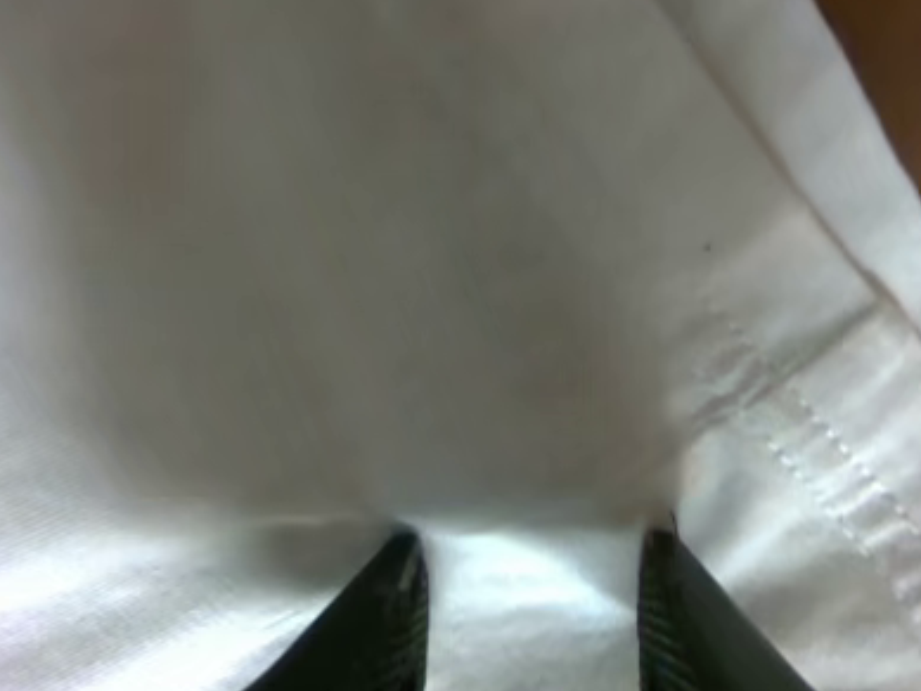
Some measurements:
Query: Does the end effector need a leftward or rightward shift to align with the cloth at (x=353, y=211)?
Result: Left
